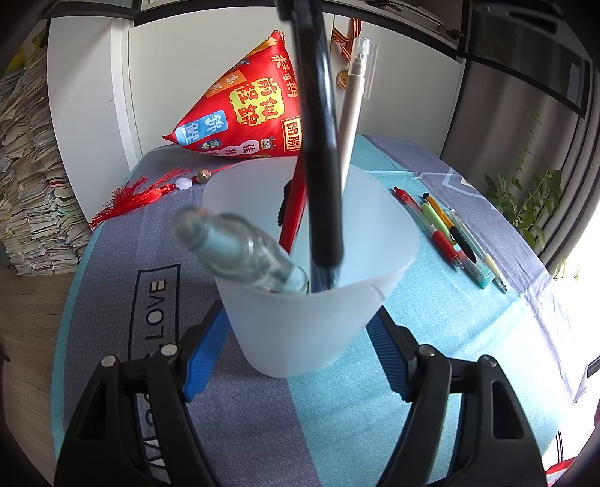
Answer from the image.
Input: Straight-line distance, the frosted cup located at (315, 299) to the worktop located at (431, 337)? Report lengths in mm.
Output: 133 mm
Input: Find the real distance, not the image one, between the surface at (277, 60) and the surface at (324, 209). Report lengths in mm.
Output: 273 mm
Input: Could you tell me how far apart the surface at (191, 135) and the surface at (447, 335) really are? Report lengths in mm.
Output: 304 mm
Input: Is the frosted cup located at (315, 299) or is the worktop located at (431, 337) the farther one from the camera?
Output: the worktop
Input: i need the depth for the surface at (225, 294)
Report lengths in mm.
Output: 68 mm
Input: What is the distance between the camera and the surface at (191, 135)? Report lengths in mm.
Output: 209 mm
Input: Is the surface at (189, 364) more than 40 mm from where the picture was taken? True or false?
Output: true
